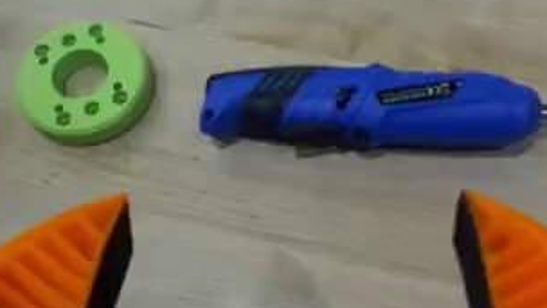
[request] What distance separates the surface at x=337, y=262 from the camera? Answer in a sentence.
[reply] The surface at x=337, y=262 is at a depth of 39 centimetres.
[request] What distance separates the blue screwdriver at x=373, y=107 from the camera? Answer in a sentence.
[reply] The blue screwdriver at x=373, y=107 is at a depth of 39 centimetres.
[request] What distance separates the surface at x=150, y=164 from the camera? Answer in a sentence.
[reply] The surface at x=150, y=164 is at a depth of 43 centimetres.
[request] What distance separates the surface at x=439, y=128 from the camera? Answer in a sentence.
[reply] The surface at x=439, y=128 is at a depth of 39 centimetres.
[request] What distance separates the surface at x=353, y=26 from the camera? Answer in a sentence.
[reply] The surface at x=353, y=26 is at a depth of 46 centimetres.
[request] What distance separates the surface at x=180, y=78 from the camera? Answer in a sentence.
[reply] The surface at x=180, y=78 is at a depth of 45 centimetres.
